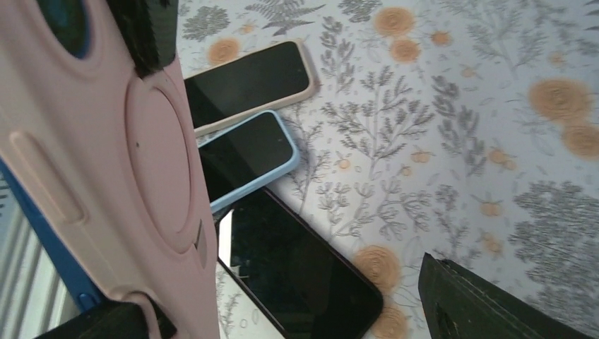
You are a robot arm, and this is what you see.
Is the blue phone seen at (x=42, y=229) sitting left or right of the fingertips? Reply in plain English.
Relative to the gripper, the blue phone seen at (x=42, y=229) is on the left.
